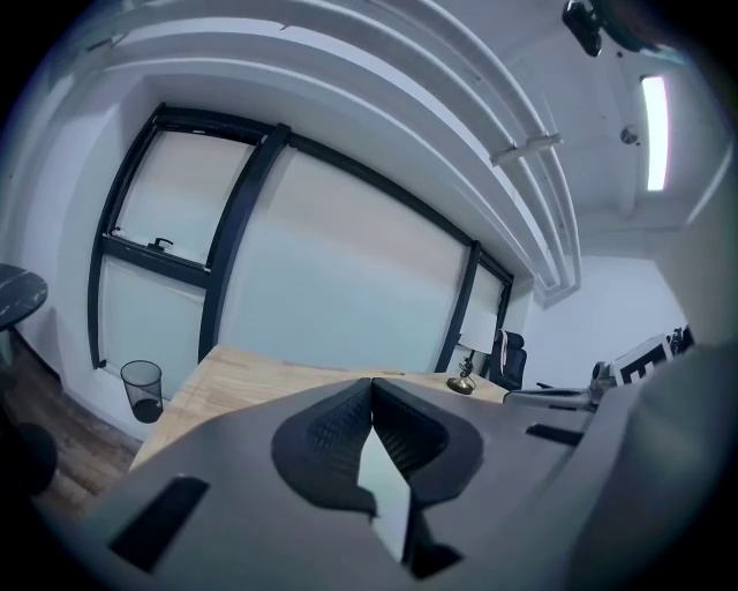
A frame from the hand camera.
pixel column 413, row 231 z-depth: 1103 millimeters.
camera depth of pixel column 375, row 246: 1007 millimeters.
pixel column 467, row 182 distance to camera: 872 millimeters.
